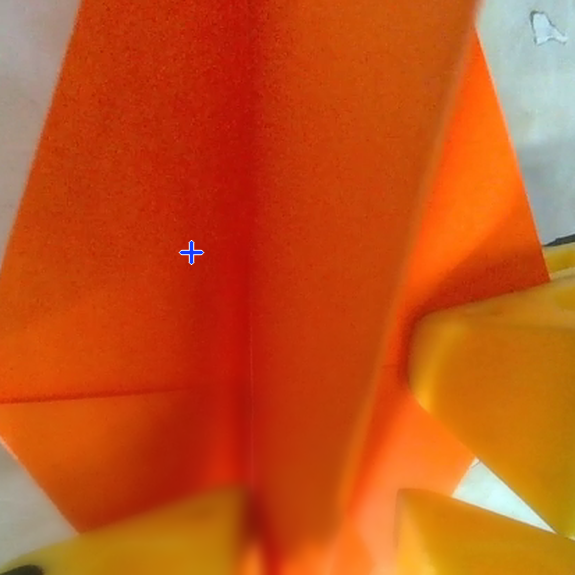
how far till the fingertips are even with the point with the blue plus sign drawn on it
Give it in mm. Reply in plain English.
Still 14 millimetres.

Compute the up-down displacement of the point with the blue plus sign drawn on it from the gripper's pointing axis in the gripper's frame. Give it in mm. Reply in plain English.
The point with the blue plus sign drawn on it is 42 millimetres up.

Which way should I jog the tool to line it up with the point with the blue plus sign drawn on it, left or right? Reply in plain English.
Left, I think.

